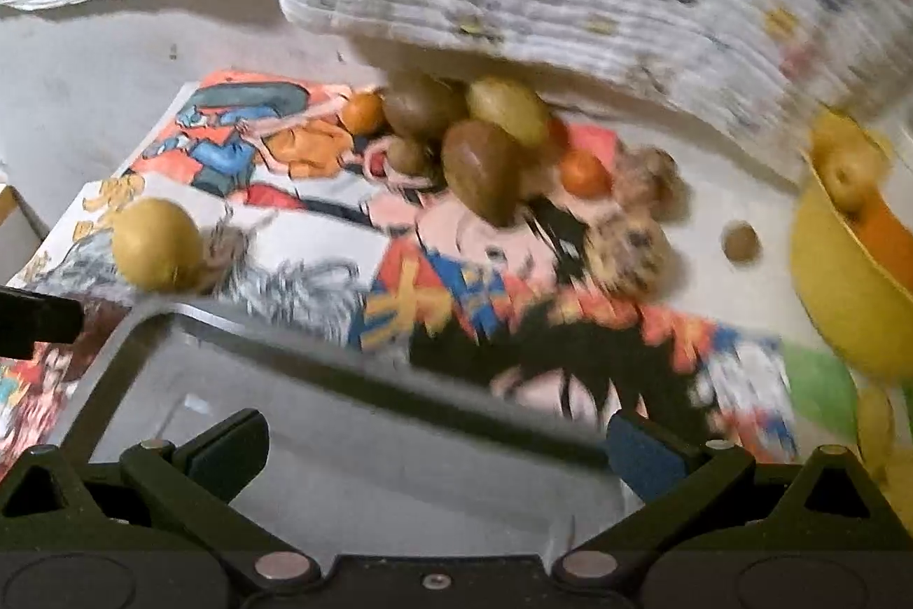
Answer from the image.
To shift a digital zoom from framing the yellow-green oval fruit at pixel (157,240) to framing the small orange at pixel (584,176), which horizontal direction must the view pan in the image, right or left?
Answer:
right
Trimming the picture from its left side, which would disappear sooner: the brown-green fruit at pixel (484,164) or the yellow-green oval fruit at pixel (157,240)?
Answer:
the yellow-green oval fruit
